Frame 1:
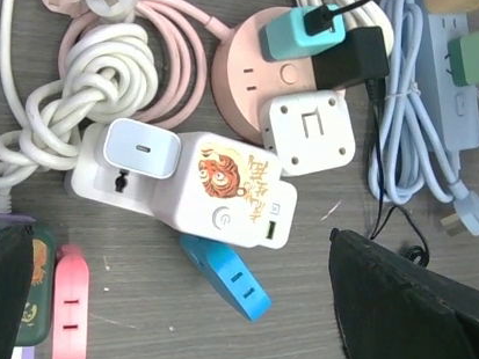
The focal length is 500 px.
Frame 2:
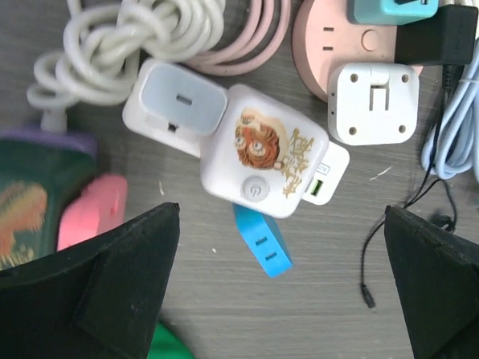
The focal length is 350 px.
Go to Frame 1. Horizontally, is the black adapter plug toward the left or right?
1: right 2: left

1

